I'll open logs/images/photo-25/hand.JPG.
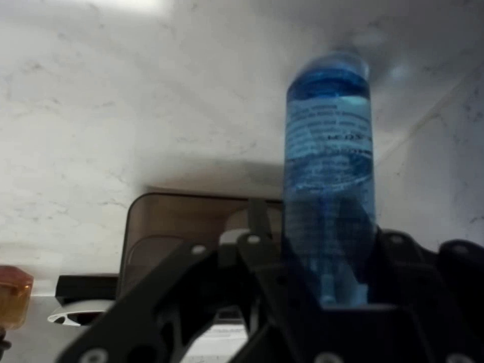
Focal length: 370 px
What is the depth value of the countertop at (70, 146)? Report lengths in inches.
6.7 inches
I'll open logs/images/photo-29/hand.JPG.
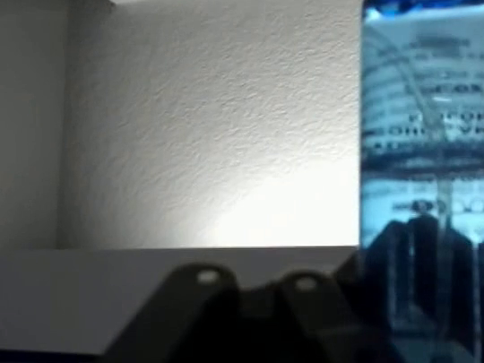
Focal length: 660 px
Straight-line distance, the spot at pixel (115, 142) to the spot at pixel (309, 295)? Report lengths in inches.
26.1 inches
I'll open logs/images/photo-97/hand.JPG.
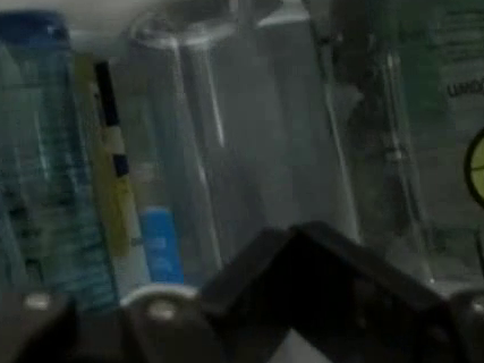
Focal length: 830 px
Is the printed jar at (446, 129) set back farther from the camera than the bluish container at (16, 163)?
yes
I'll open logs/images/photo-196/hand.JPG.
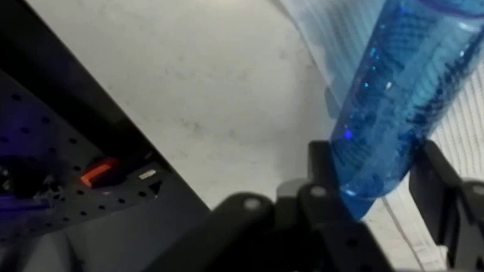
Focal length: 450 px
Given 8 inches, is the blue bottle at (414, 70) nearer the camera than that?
yes
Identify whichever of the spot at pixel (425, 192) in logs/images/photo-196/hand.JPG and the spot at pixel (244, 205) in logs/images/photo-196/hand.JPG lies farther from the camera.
the spot at pixel (425, 192) in logs/images/photo-196/hand.JPG
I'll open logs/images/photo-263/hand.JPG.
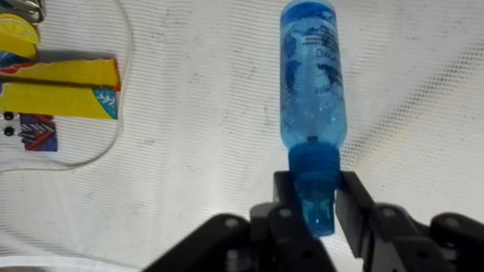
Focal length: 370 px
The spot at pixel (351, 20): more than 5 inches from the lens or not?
yes
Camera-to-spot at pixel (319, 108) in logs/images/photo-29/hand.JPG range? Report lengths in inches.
26.2 inches
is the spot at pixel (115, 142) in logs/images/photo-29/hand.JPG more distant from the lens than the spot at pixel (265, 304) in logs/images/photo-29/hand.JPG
yes
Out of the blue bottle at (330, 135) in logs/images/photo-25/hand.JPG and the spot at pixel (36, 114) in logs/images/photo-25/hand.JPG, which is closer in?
the blue bottle at (330, 135) in logs/images/photo-25/hand.JPG
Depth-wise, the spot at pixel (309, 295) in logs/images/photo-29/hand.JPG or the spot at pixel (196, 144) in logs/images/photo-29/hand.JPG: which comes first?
the spot at pixel (309, 295) in logs/images/photo-29/hand.JPG
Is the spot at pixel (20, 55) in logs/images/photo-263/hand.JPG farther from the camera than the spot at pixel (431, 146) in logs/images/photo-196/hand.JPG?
yes
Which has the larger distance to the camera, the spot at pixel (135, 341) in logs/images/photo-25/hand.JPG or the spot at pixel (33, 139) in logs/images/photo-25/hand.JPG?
the spot at pixel (33, 139) in logs/images/photo-25/hand.JPG
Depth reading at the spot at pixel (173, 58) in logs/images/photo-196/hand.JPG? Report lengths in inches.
6.6 inches
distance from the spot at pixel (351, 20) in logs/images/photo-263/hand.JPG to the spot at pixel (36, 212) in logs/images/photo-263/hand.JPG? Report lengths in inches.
11.9 inches
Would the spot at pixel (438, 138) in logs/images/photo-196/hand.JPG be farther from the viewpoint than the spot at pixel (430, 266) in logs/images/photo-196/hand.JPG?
no
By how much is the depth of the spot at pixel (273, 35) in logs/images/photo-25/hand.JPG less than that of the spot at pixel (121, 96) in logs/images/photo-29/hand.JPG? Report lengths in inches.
25.3 inches
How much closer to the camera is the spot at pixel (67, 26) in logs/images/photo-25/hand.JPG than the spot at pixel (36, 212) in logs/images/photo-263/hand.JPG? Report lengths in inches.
8.5 inches
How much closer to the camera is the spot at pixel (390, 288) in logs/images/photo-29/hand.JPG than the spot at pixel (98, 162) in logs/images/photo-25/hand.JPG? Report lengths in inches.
2.3 inches
